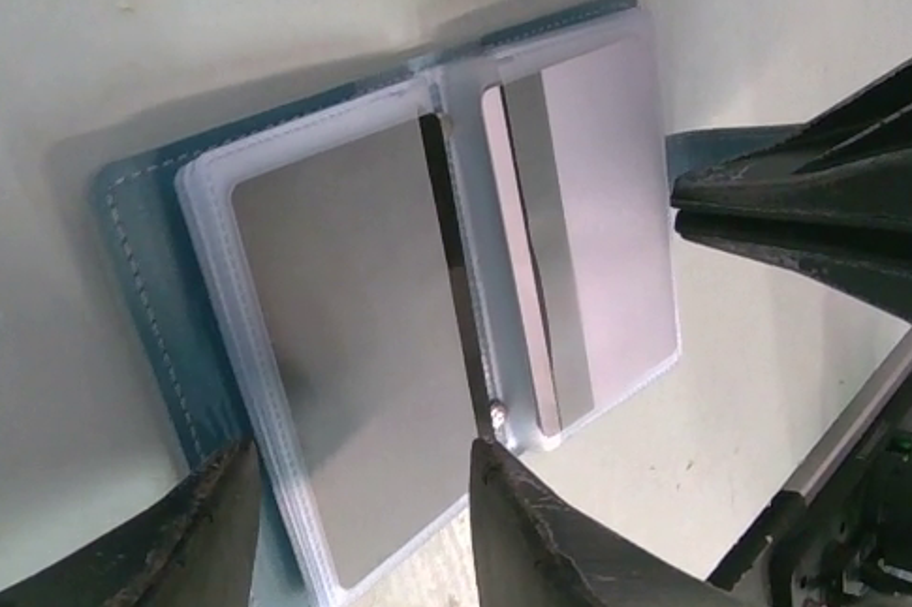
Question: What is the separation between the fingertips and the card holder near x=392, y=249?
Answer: roughly 4.3 centimeters

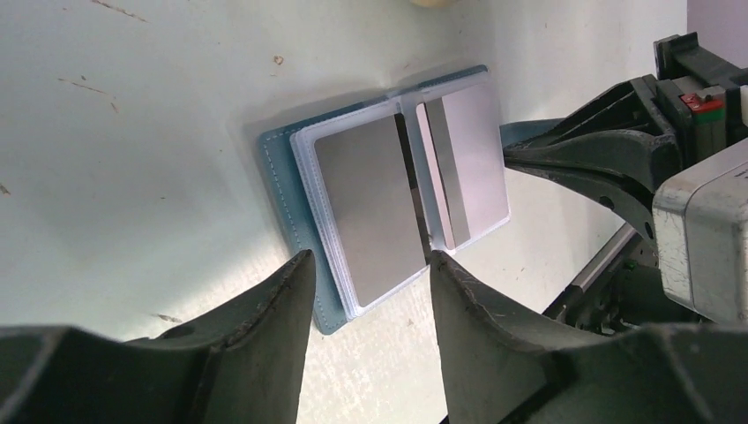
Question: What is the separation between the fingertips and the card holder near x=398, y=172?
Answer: roughly 6.2 centimeters

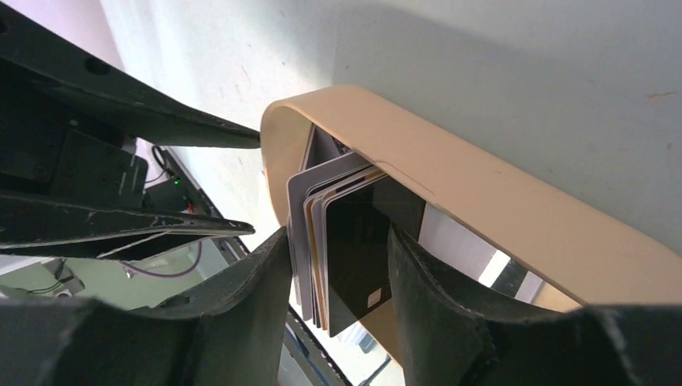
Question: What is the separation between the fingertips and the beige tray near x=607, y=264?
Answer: roughly 9.3 centimeters

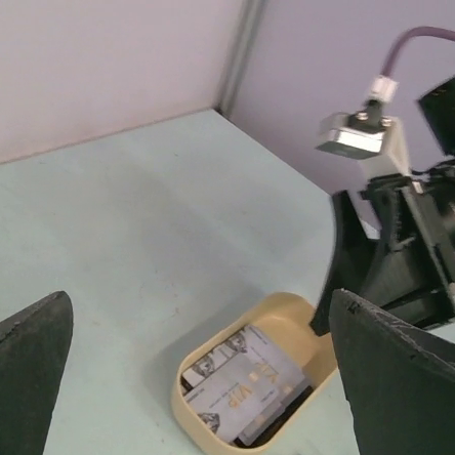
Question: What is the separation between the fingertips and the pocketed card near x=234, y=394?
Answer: roughly 27.9 centimeters

